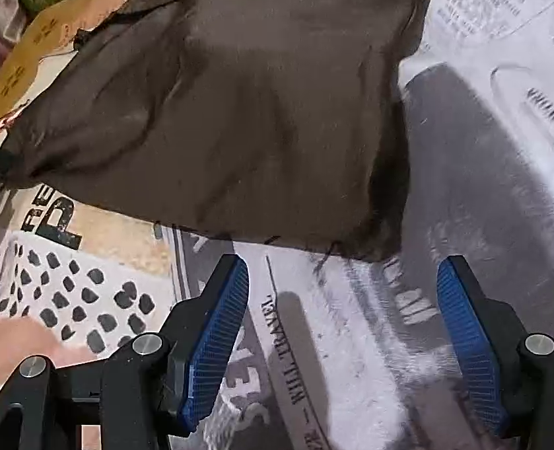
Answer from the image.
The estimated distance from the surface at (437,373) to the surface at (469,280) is 38 mm.
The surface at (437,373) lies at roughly 112 mm from the camera.
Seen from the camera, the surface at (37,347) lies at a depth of 165 mm.
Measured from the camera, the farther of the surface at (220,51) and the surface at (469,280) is the surface at (220,51).
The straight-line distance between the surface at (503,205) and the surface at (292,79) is 94 mm.
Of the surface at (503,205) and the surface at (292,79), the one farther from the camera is the surface at (292,79).
